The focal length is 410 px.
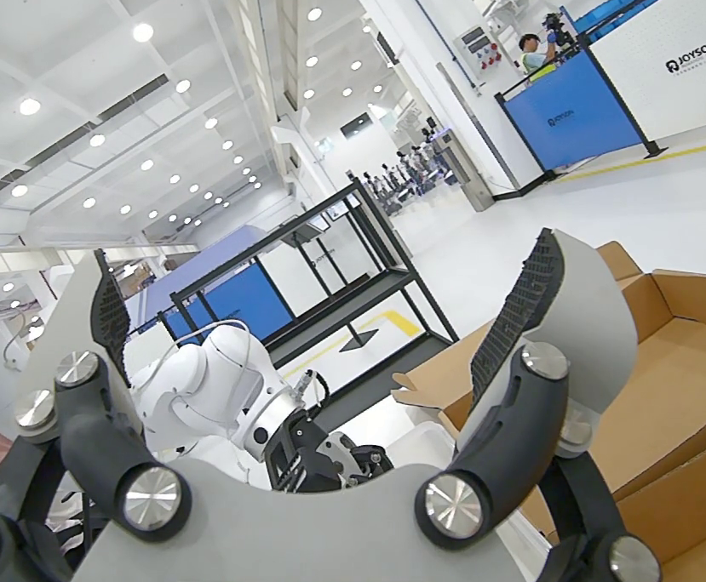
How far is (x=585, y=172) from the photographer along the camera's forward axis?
12.335 feet

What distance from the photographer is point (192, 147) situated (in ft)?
19.035

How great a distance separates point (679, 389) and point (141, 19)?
491.1 cm

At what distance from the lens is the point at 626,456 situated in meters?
0.417

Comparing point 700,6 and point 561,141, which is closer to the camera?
point 700,6

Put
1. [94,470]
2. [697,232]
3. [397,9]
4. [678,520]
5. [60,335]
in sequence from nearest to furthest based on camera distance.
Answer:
[94,470] < [60,335] < [678,520] < [697,232] < [397,9]

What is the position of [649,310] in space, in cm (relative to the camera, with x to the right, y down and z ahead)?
(35.9, 2.8, 54.1)

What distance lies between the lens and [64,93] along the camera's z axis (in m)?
3.717

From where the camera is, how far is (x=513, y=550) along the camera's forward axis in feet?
1.300

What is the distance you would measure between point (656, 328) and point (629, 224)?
7.409ft

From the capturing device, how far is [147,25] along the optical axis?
12.198ft

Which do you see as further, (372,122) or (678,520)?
(372,122)

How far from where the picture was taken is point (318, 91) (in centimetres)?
566.9

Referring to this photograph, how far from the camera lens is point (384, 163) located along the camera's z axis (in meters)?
5.531

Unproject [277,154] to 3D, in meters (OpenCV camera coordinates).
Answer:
(-1.282, -1.992, 5.978)

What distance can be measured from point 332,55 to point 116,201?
12.465 feet

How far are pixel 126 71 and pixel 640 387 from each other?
518.5 cm

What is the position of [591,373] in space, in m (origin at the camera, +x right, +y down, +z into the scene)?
(0.047, 0.017, 0.090)

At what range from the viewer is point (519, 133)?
3.979 m

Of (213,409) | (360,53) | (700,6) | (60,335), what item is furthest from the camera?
(360,53)

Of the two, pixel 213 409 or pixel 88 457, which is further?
pixel 213 409

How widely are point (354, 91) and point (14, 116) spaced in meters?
4.157

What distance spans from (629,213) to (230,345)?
9.200ft
